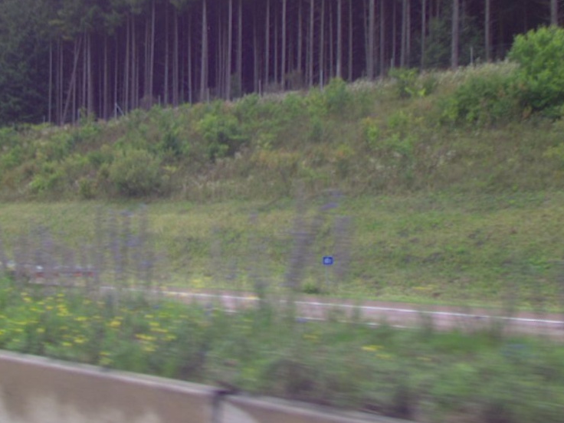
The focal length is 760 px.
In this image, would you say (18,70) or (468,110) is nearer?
(468,110)

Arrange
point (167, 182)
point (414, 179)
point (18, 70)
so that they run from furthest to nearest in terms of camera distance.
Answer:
point (18, 70) → point (167, 182) → point (414, 179)

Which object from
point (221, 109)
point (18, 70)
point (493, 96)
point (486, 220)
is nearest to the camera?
point (486, 220)

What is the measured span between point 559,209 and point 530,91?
9.97m

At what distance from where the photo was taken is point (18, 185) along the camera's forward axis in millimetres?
54049

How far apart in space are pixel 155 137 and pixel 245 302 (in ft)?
156

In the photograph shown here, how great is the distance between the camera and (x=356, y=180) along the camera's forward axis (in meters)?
36.1

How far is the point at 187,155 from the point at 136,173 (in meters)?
6.00

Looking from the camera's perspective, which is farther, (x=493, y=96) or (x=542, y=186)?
(x=493, y=96)

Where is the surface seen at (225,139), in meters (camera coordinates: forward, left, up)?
(45.28, 3.40, 4.18)

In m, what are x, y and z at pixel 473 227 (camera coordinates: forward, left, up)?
(29.30, -6.86, -0.56)

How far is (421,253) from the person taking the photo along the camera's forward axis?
92.9ft

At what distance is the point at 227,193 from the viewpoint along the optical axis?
3978 cm

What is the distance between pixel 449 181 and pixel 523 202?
13.6ft

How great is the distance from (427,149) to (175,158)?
16805mm

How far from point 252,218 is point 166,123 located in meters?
14.9

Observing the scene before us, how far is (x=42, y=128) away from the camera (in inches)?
2591

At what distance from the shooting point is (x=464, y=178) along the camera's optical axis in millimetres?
33661

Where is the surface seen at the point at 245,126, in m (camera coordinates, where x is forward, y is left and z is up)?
(46.63, 2.31, 4.98)

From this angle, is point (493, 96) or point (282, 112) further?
point (282, 112)

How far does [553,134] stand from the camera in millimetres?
34810

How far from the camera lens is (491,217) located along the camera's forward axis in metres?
29.7

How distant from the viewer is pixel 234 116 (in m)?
52.4
